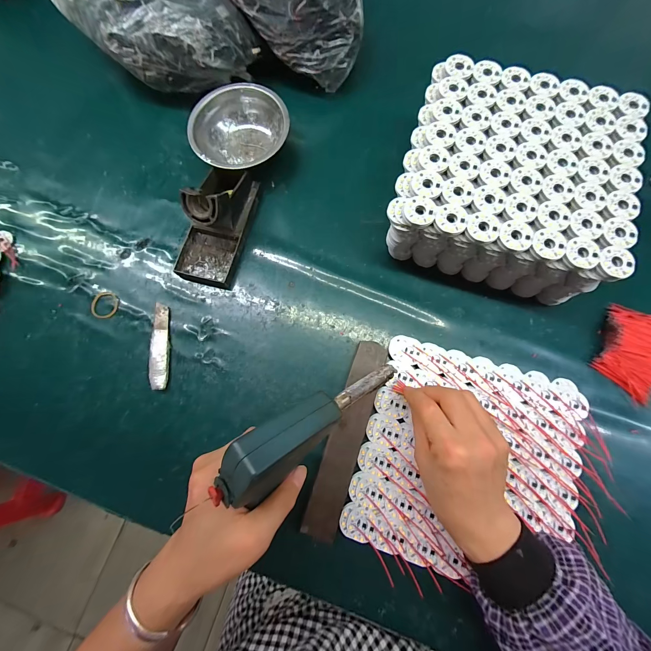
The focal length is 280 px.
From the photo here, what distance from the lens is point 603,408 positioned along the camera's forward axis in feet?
1.007

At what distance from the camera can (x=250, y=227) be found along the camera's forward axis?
0.357 m

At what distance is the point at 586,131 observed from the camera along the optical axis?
0.285 meters

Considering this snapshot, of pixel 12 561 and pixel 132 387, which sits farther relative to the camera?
pixel 12 561

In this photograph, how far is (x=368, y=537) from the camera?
275 mm

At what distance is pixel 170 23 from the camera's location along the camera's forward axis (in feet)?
1.084

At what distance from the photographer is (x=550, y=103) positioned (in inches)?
11.46

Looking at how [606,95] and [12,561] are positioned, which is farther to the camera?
[12,561]

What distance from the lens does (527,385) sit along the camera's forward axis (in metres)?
0.308

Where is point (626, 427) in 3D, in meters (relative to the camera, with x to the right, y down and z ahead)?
(0.329, 0.112, 0.303)

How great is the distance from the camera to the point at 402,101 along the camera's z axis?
16.79 inches

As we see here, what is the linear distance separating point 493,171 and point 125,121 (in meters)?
0.508

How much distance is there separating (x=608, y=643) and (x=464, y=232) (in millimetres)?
325

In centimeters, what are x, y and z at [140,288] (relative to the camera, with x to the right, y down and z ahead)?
(-23.4, -4.7, 35.1)

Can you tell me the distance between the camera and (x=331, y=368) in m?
0.325

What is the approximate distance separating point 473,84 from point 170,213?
0.389 m

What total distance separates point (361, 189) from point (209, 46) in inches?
9.97

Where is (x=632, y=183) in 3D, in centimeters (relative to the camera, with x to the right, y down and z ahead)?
(30.1, -14.0, 27.2)

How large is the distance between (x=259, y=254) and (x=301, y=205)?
3.50 inches

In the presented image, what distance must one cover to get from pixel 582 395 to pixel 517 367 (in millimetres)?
68

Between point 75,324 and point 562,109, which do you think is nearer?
point 562,109
